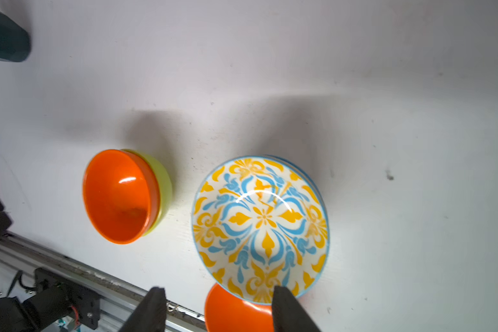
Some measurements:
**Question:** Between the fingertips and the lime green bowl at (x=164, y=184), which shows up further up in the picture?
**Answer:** the lime green bowl at (x=164, y=184)

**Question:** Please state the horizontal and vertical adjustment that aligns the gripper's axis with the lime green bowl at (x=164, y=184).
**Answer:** left: 7.1 cm and down: 4.9 cm

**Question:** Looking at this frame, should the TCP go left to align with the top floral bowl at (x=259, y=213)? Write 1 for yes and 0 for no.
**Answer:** 0

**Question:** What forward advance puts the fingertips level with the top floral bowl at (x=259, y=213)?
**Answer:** about 12.6 cm

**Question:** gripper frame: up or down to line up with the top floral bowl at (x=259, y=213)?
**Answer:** down

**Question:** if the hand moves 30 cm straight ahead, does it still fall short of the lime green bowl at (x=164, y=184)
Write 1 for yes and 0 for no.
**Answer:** 0

